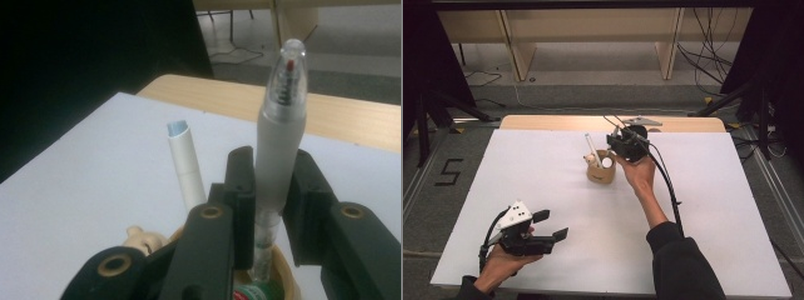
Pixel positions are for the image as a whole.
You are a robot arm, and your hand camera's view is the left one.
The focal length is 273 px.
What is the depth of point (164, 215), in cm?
26.4
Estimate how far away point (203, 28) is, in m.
2.394
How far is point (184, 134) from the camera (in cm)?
14.3
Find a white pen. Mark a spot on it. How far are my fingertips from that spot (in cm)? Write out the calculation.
Where the fingertips would meet: at (264, 171), depth ≈ 11.2 cm
White pen: at (186, 164), depth ≈ 14.2 cm
Ahead = object depth − fingertip depth = 14.2 − 11.2 = 3.0 cm
Right of the fingertips ≈ -3.8 cm
Down from the fingertips ≈ -0.1 cm
Straight-line distance = √(ahead² + right² + down²) = √(3.0² + (-3.8)² + (-0.1)²) = 4.8 cm
